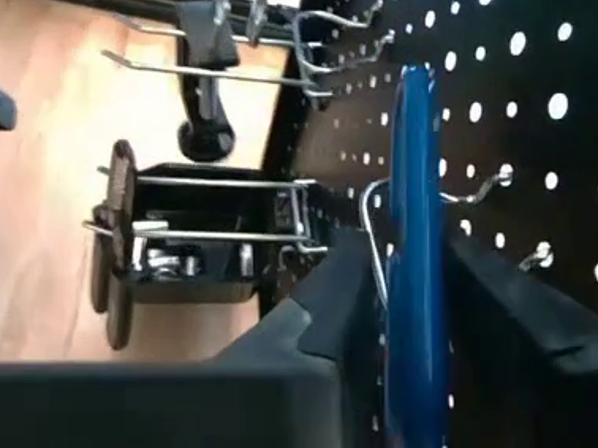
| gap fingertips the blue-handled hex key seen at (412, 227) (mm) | 16 |
